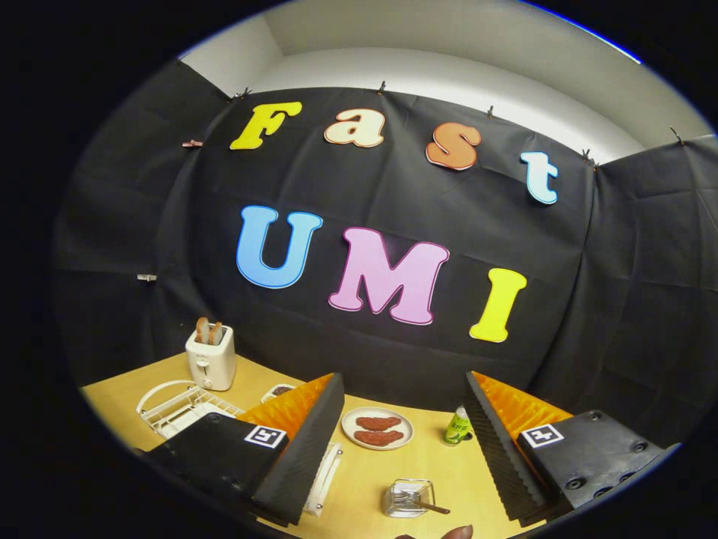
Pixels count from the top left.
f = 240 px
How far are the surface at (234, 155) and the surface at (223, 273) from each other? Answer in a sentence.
It comes to 54.3 cm.
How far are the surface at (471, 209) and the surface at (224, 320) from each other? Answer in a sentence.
It comes to 101.8 cm.
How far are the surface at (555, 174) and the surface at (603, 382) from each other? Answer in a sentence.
It comes to 91.1 cm.
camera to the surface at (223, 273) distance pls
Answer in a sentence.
I'd estimate 83.9 cm.
